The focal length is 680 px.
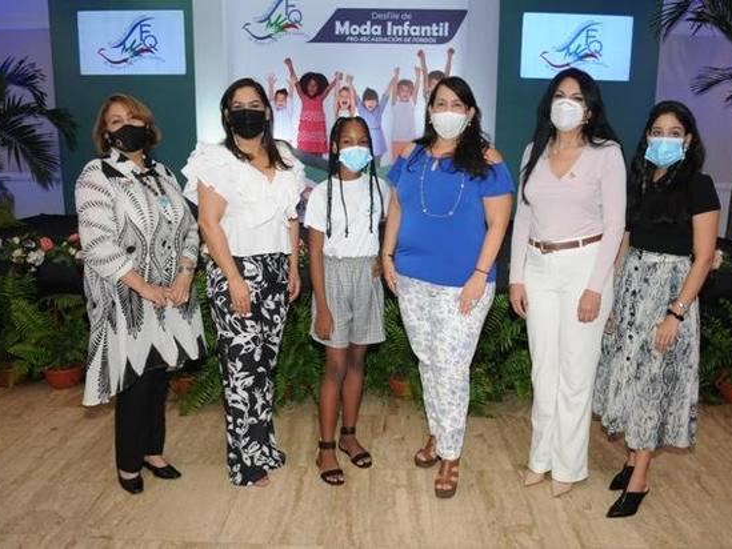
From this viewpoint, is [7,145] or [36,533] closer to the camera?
[36,533]

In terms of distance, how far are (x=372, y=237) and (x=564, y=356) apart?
3.05 feet

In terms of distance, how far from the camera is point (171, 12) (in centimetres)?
763

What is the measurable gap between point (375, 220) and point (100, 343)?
123 cm

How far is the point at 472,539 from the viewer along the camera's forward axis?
2.60 metres

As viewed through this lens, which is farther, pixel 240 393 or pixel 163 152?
pixel 163 152

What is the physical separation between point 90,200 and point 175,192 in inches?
14.1

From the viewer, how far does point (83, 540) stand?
259 centimetres

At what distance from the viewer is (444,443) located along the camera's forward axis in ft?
9.49

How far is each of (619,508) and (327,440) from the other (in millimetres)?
1266

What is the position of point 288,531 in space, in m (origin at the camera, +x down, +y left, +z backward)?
(1.00, 0.30, -2.65)

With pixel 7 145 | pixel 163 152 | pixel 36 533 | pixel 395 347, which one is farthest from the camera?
pixel 163 152

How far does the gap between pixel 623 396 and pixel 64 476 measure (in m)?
2.47

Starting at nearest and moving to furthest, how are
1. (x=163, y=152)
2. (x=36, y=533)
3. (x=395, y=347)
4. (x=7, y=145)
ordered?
1. (x=36, y=533)
2. (x=395, y=347)
3. (x=7, y=145)
4. (x=163, y=152)

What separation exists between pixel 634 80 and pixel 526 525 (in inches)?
248

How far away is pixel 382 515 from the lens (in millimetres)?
2765

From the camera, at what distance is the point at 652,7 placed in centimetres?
745

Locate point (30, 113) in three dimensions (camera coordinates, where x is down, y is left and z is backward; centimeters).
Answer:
(-156, 326, -664)

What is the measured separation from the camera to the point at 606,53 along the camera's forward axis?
7.51 m

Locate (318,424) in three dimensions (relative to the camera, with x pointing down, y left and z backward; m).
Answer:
(0.81, 0.26, -3.67)

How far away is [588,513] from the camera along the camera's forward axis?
2782 millimetres

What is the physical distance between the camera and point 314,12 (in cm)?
772

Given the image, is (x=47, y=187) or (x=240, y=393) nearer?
(x=240, y=393)
